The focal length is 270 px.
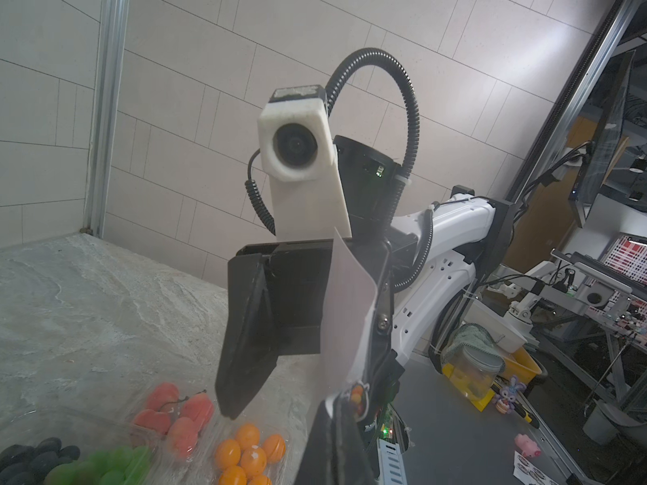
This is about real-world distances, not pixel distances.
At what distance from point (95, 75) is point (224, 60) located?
0.29 metres

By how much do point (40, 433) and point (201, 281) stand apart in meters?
0.41

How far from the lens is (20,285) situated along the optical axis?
0.49m

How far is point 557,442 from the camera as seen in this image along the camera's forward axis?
60.2 cm

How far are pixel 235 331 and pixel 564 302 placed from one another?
30.69 inches

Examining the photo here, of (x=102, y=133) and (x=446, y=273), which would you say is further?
(x=102, y=133)

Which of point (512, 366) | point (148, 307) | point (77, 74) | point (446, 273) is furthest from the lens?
point (512, 366)

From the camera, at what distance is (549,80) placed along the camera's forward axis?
59.0cm

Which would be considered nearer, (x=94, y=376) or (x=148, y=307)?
(x=94, y=376)

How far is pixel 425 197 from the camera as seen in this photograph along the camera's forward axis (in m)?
0.67

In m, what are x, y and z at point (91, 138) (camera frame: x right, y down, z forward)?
(-0.551, -0.230, 0.678)

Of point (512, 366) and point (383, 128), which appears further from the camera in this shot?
point (512, 366)

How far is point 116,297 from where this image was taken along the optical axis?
54.3cm

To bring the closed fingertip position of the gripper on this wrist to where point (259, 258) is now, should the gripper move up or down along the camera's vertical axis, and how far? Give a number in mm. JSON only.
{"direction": "up", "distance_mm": 46}

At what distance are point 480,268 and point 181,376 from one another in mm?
499

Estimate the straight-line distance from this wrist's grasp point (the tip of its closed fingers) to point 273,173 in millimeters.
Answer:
114

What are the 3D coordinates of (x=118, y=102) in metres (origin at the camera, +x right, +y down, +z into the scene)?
(-0.484, -0.310, 0.677)

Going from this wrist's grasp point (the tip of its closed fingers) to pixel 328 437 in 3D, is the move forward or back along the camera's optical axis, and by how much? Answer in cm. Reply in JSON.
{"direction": "back", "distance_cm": 2.1}

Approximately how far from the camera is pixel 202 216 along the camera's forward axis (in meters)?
0.73

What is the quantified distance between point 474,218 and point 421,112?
14.56 inches

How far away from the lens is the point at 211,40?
63.2 cm

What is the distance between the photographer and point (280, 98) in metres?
0.15

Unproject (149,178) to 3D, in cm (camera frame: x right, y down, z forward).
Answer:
(-44.1, -15.2, 71.6)

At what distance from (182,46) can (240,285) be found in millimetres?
719

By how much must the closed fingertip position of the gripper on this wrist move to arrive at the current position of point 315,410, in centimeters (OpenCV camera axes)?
(-1.7, 21.7, 36.3)

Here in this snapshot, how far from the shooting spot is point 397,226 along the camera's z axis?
31.9 cm

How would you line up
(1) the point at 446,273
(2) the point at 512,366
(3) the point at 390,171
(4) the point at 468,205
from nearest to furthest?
1. (3) the point at 390,171
2. (4) the point at 468,205
3. (1) the point at 446,273
4. (2) the point at 512,366
